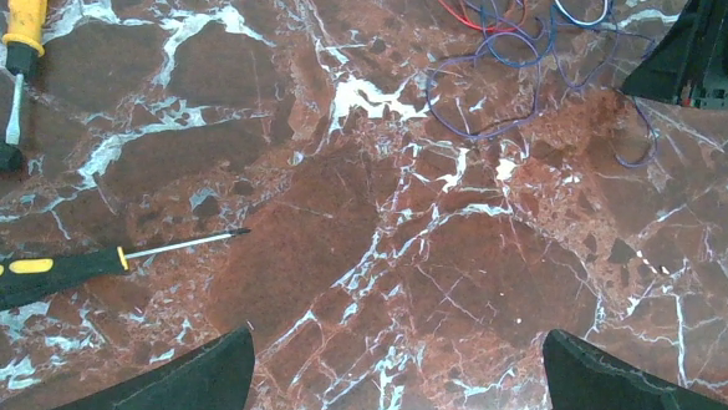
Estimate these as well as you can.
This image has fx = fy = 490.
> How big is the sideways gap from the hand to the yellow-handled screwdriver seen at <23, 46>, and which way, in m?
0.211 metres to the left
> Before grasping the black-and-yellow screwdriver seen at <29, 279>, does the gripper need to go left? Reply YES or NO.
YES
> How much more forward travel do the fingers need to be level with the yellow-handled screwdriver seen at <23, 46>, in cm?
19.8 centimetres
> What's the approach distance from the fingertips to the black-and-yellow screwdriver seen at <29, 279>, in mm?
81 millimetres
